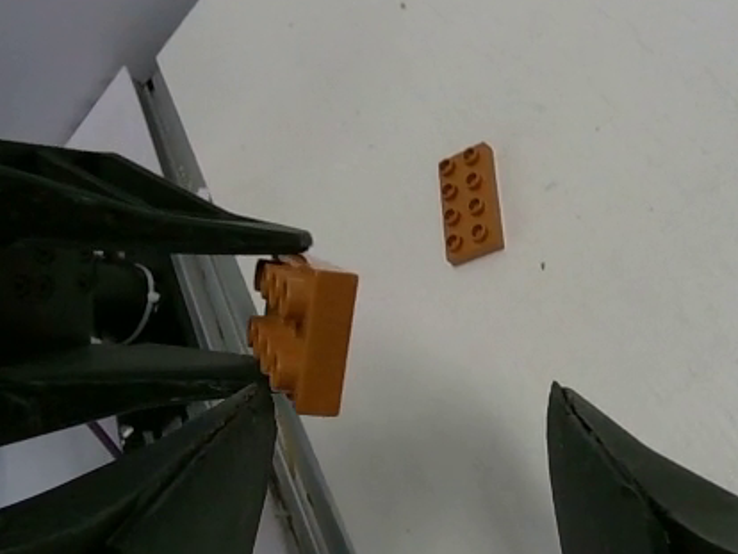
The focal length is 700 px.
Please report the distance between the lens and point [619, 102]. About 34.9 centimeters
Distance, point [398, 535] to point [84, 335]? About 20.2 centimeters
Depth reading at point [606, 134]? About 34.8 centimeters
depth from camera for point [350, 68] About 50.7 centimeters
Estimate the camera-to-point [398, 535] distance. About 35.6 centimeters
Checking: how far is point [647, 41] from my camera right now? About 34.9 centimeters
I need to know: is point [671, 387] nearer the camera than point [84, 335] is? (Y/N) N
